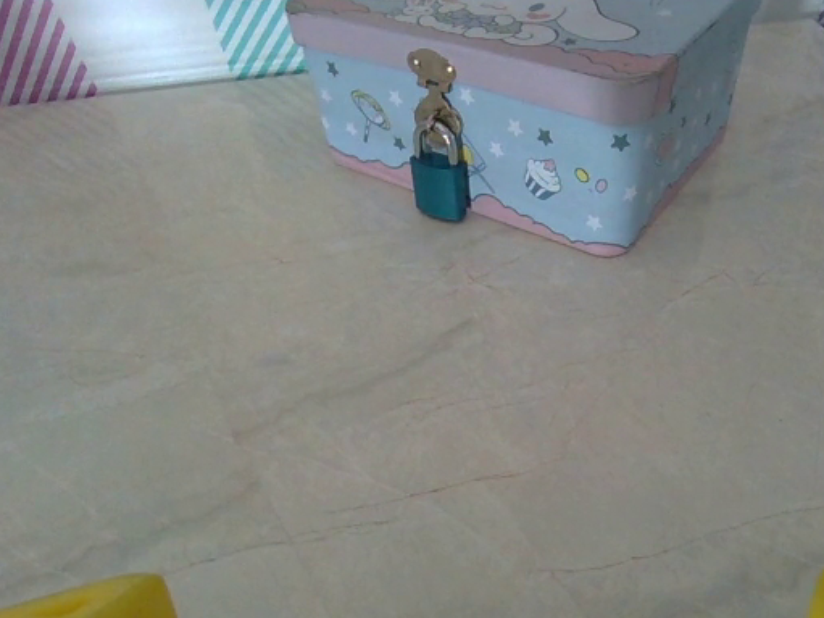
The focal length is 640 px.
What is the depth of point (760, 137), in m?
0.317
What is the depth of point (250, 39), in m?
0.396
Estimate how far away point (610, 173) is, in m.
0.233
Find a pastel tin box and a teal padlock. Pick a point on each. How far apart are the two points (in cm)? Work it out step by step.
Pastel tin box: at (616, 121), depth ≈ 21.5 cm
Teal padlock: at (441, 179), depth ≈ 27.0 cm
Difference across the image ≈ 6.3 cm
Depth difference = 27.0 − 21.5 = 5.5 cm
Distance = √(difference across the image² + depth difference²) = √(6.3² + 5.5²) = 8.4 cm
